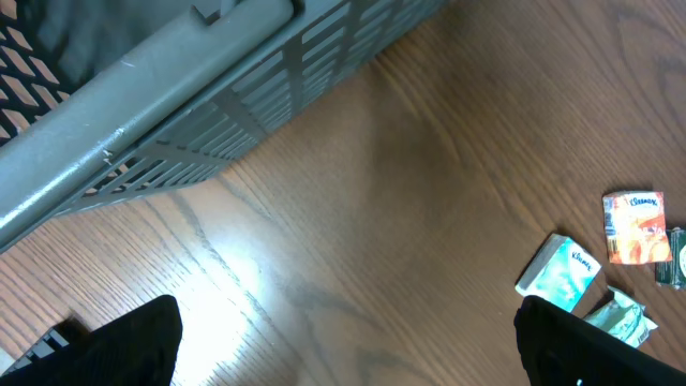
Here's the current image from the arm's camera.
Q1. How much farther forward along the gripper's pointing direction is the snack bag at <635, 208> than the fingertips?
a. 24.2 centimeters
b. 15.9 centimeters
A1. a

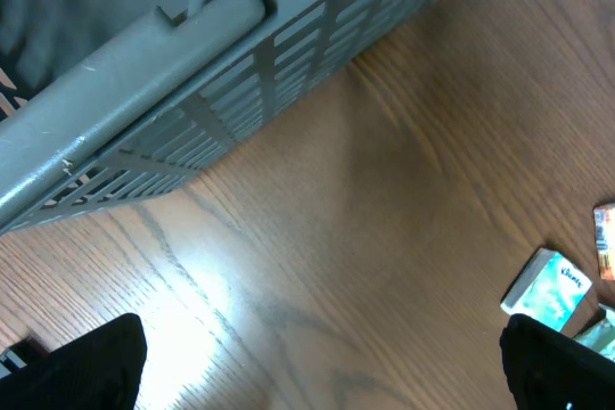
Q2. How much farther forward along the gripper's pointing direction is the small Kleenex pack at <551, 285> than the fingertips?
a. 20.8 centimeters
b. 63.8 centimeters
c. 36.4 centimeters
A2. a

